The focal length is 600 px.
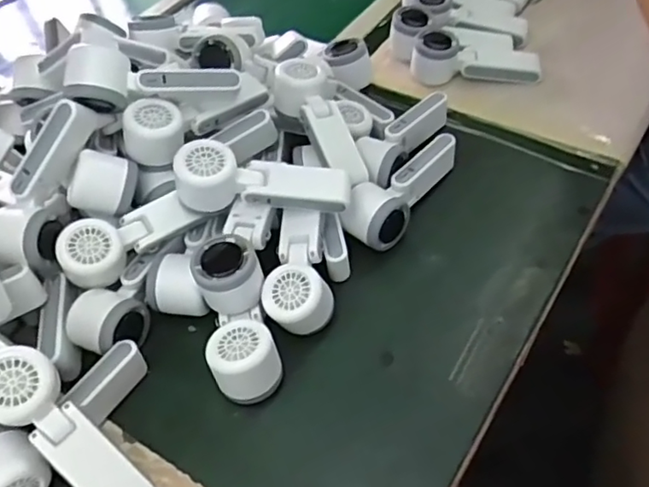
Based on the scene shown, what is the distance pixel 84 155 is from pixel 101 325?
161mm

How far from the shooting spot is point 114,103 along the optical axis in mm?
598

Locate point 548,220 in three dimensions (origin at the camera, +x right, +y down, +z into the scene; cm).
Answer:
(23.5, -2.4, 61.7)

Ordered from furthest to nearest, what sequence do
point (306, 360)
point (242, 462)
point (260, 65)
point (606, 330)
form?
point (606, 330) → point (260, 65) → point (306, 360) → point (242, 462)

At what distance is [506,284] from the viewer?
23.39 inches

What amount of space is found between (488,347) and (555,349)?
0.90 metres

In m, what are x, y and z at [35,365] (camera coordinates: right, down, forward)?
(-0.225, 0.095, 0.476)

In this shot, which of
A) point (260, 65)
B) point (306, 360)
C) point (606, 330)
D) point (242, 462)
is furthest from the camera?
point (606, 330)

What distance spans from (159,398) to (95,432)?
76 millimetres

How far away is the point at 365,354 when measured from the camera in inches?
21.93

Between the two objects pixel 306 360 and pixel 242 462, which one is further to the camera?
pixel 306 360

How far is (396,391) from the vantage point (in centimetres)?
52.9

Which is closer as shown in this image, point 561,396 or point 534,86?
point 534,86

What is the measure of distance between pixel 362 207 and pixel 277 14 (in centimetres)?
75.1

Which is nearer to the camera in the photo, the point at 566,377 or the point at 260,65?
the point at 260,65

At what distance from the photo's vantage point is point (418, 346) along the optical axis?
1.805ft

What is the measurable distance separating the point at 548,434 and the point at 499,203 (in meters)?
0.79

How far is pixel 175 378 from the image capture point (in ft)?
1.85

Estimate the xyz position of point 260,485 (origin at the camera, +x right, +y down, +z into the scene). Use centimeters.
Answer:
(-5.2, 19.8, 49.1)

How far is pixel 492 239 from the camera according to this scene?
2.053ft

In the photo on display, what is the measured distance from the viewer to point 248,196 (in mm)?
571

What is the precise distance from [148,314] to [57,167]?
0.541ft

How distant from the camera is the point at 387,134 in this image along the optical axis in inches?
26.80
